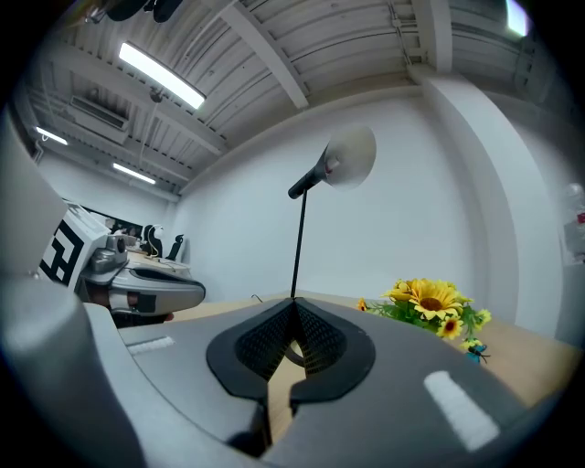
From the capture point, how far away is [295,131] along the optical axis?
5.048ft

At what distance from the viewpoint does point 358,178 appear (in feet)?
1.007

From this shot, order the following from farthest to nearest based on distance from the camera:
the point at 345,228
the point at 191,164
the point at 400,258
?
the point at 191,164, the point at 345,228, the point at 400,258

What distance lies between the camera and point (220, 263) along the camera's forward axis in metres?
1.580

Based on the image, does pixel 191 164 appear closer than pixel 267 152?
No

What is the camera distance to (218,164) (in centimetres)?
251.7

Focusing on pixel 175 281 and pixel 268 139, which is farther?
pixel 268 139

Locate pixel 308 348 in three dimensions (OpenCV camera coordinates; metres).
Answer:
(0.010, 0.079, 0.076)

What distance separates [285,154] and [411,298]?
1.686m

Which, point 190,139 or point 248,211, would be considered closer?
point 248,211

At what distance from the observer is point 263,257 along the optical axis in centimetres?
123.8

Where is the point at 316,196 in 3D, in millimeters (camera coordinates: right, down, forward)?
(187, -282, 1087)

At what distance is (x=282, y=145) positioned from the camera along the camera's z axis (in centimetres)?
157.5

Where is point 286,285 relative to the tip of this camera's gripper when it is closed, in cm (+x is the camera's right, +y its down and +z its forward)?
(-4.9, 37.8, 93.5)

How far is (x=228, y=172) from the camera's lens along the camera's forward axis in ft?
6.987

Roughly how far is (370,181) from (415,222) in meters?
0.419

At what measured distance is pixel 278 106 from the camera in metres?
1.722

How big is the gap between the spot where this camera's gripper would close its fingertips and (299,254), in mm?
287

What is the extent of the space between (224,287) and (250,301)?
1.137 metres

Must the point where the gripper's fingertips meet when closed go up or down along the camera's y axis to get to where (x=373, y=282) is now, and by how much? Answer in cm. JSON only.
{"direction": "down", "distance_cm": 25.4}

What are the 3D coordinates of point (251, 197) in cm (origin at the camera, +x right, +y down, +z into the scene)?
(-49.5, -39.2, 157.3)

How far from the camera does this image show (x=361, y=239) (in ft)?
2.718

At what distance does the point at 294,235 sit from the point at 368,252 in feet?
1.891

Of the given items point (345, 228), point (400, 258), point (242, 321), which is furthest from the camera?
point (345, 228)

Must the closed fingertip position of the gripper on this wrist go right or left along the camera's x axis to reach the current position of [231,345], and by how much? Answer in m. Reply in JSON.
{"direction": "left", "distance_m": 0.018}

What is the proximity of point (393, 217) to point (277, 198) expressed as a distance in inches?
39.84

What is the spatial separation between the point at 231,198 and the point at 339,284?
1739 mm
